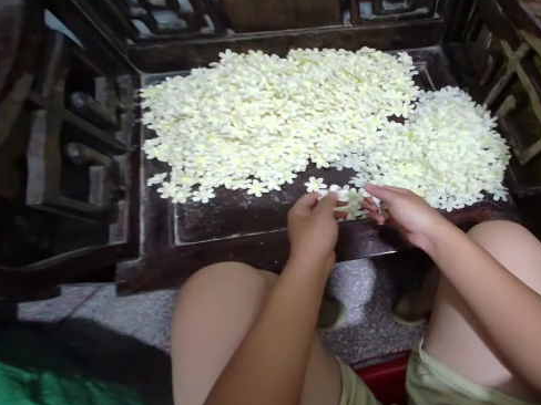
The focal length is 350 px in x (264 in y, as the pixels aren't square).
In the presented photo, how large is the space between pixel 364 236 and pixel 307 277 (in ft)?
0.681

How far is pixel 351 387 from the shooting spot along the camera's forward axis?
37.0 cm

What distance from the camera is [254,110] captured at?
51.6 centimetres

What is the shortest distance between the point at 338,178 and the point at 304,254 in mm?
255

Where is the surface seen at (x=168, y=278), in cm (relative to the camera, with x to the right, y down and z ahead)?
(-13.1, 13.8, 54.4)

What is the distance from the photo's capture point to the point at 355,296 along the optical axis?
30.76 inches

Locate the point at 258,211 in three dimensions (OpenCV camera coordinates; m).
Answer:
(-0.014, 0.019, 0.551)

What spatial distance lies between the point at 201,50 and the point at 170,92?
129 mm

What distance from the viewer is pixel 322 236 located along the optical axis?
33.4cm

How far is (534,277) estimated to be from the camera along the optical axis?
0.315 metres

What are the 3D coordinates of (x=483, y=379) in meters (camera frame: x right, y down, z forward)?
(0.202, 0.231, 0.300)

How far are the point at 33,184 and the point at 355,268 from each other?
0.601m

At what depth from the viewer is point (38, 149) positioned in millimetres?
456

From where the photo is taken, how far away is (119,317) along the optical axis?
2.990ft

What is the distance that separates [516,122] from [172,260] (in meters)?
0.549

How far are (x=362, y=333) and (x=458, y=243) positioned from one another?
564 mm

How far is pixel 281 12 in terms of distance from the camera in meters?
0.548

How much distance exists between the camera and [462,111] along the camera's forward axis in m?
0.480
